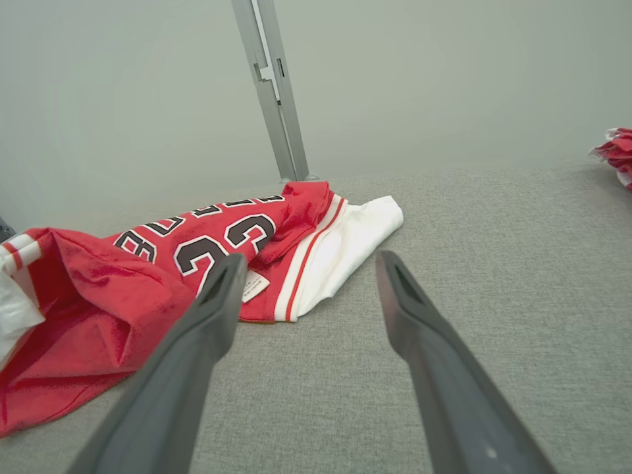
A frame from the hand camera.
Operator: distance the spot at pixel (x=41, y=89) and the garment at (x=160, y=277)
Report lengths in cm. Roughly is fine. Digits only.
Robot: 88
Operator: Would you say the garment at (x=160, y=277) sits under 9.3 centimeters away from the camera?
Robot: no
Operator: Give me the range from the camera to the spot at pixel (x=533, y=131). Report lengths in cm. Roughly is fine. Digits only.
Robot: 68
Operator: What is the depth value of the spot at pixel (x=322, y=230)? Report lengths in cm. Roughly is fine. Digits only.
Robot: 31
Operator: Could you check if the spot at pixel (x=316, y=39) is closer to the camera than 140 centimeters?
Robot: yes
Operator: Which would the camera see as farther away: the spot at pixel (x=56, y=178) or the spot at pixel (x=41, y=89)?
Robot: spot at pixel (x=56, y=178)
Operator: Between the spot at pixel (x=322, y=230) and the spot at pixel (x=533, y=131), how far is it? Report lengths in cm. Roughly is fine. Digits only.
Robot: 62
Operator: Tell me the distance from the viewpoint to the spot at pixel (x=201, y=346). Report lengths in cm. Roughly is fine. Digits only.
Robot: 7
